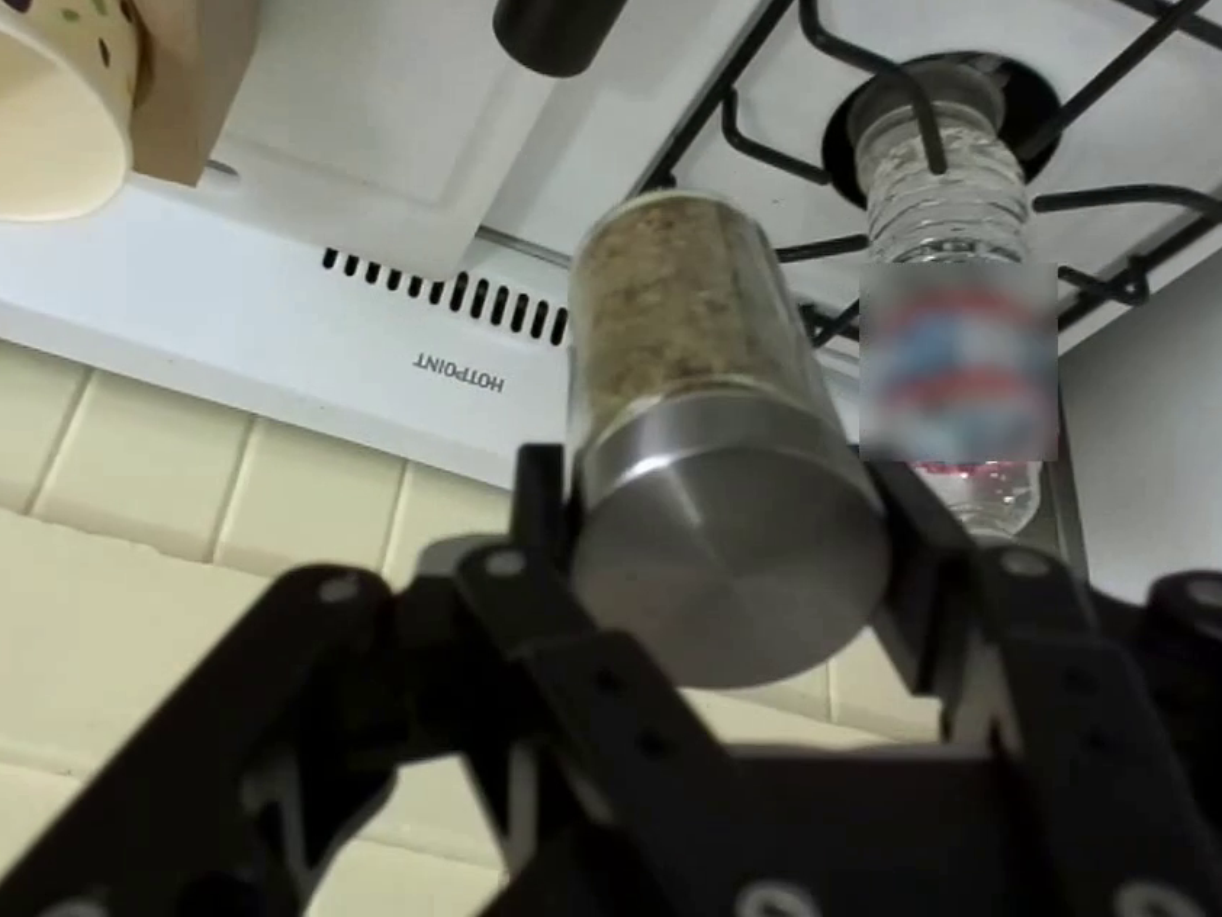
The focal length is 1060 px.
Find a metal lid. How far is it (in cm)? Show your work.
Location: (733, 552)
Edges: (730, 389), (730, 687)
Size in pixels = 687 - 389 = 298 px
Actual size ~ 4.3 cm
Depth = focal length * actual size / size in pixels = 1060 * 4.3 / 298 = 15.3 cm
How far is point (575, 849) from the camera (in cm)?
8.5
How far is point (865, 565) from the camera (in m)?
0.145
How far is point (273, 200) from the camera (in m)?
0.483
